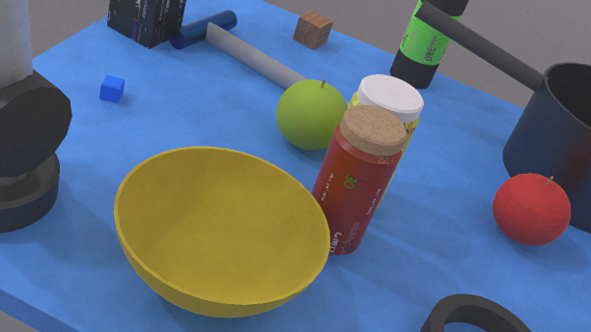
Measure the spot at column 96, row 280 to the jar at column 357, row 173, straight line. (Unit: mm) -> About 231 mm
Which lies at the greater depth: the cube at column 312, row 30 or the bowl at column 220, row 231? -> The cube
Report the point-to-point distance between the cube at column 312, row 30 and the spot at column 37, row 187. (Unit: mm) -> About 494 mm
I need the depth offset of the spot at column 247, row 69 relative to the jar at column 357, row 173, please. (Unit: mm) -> About 285 mm
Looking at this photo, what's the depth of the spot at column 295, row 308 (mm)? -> About 562 mm
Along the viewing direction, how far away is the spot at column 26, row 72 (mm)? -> About 480 mm
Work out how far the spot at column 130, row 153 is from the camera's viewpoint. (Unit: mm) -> About 654 mm
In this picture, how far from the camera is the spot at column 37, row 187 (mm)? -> About 537 mm
